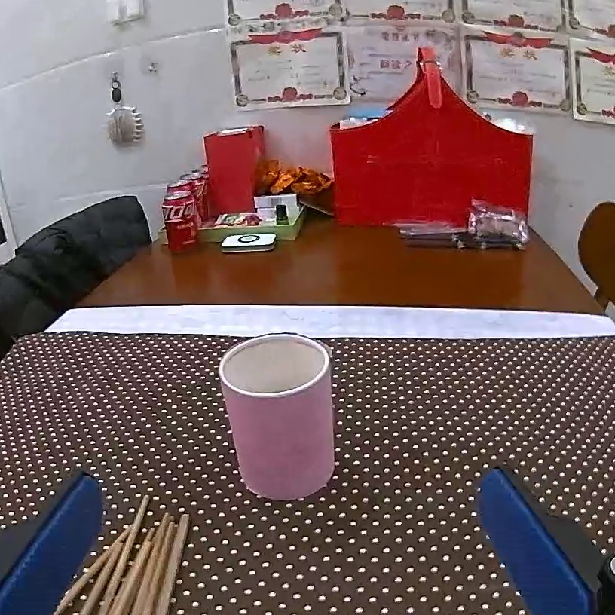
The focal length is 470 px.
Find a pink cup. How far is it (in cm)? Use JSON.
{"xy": [273, 377], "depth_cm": 37.2}
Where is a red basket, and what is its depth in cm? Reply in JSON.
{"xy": [432, 156], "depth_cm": 82.4}
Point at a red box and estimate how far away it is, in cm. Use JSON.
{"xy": [232, 152], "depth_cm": 95.9}
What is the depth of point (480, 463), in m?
0.368
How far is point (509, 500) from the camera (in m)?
0.093
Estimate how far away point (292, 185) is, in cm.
98.5
